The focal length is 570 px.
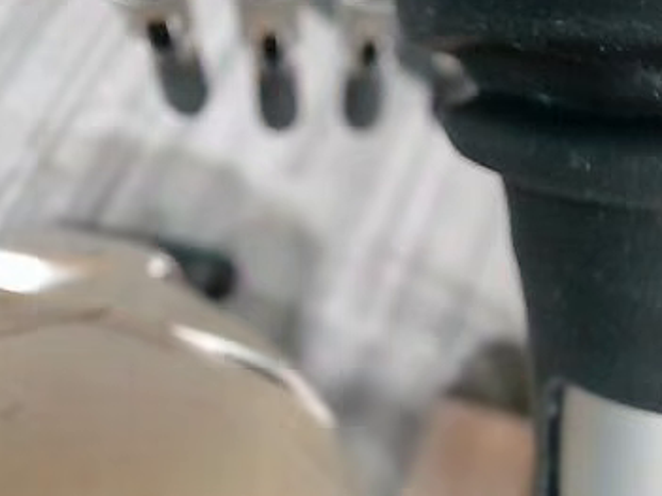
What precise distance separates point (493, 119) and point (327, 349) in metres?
0.540

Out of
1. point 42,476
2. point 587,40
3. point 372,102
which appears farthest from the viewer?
point 372,102

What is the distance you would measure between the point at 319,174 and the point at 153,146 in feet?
0.576

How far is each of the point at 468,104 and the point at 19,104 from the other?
0.551 m

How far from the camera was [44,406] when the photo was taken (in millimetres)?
133

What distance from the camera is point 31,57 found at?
524 mm

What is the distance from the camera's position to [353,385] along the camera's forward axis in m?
0.603

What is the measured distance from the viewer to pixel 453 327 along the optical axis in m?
0.651

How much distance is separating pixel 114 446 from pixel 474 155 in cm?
10.3

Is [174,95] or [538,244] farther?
[174,95]

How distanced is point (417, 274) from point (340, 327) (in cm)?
10.9

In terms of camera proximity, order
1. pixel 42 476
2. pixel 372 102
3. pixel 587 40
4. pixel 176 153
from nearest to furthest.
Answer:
pixel 587 40 < pixel 42 476 < pixel 372 102 < pixel 176 153

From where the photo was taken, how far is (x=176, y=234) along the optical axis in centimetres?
55.2

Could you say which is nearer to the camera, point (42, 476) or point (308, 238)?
point (42, 476)

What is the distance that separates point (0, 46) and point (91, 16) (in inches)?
3.50

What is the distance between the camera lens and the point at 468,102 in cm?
7.5

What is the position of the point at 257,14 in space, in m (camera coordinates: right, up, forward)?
(-0.018, 0.058, 0.139)

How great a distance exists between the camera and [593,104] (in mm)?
62

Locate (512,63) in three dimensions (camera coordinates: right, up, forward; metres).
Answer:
(0.021, 0.022, 0.068)

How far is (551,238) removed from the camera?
7.5 centimetres

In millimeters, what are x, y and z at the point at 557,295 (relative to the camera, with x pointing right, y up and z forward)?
(30, -6, 78)

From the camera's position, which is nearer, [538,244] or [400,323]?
[538,244]

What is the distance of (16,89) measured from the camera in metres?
0.516
